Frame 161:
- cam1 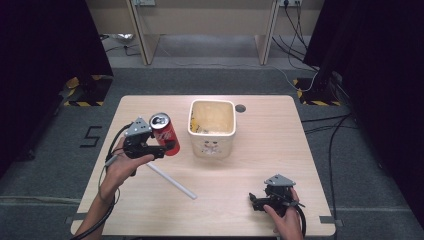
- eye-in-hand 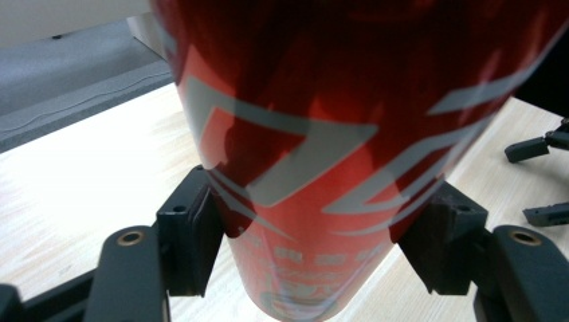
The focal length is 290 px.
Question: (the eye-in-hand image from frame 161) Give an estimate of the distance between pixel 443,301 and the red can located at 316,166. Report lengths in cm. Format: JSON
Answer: {"result_cm": 27.9}

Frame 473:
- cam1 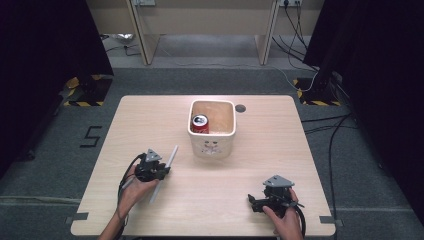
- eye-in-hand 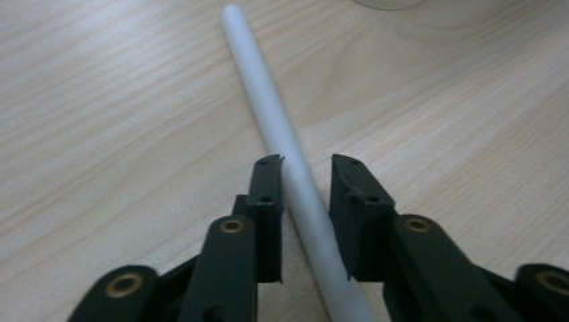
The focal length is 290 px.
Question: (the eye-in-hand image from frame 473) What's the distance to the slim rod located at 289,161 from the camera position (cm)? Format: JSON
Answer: {"result_cm": 9.7}

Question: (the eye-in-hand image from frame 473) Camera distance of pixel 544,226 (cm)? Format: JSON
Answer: {"result_cm": 11.1}

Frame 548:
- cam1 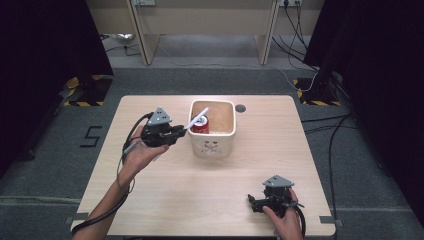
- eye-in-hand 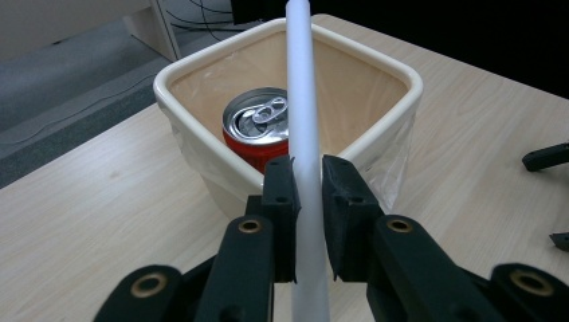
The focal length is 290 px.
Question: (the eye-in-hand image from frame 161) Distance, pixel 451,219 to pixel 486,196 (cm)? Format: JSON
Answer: {"result_cm": 33.4}

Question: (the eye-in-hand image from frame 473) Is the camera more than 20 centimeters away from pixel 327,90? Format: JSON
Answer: {"result": false}

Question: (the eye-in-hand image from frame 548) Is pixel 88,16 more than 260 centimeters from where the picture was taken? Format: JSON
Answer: {"result": false}

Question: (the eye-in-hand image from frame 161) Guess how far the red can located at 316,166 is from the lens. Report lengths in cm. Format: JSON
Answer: {"result_cm": 4.5}

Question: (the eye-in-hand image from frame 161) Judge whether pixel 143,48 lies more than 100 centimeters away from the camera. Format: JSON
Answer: {"result": true}

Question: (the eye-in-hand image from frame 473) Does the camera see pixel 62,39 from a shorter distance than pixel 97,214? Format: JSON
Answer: {"result": false}

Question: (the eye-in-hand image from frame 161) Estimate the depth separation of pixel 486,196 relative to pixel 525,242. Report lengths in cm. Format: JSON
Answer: {"result_cm": 27.7}

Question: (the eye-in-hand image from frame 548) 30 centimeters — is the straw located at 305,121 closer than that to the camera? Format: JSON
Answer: {"result": true}

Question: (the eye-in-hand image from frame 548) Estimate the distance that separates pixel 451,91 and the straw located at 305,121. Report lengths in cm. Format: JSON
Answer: {"result_cm": 39.9}

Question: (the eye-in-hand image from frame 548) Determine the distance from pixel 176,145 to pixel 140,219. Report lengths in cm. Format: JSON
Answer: {"result_cm": 10.8}

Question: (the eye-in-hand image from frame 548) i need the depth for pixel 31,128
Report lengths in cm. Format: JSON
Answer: {"result_cm": 135.9}

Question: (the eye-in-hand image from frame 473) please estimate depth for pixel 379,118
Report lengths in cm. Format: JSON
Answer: {"result_cm": 13.0}

